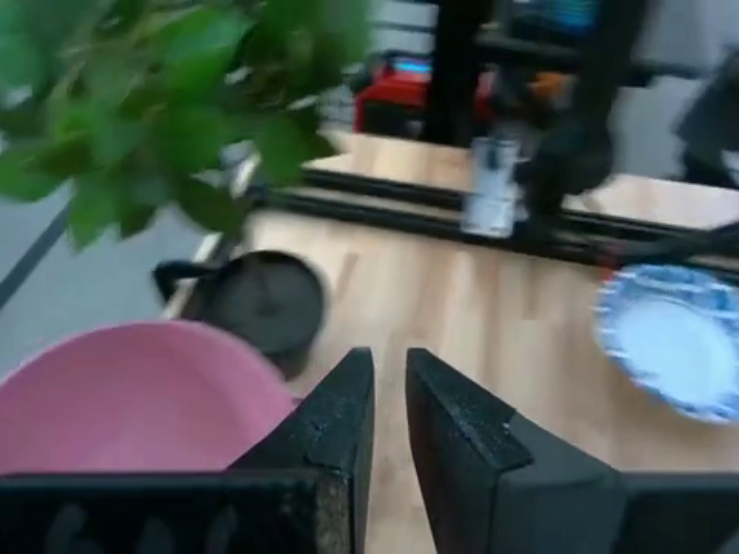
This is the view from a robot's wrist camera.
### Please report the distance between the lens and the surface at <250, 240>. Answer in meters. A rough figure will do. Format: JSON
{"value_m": 0.63}

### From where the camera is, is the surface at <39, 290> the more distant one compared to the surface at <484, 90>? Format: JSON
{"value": true}

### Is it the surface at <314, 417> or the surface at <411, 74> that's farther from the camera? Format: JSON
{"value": "surface at <411, 74>"}

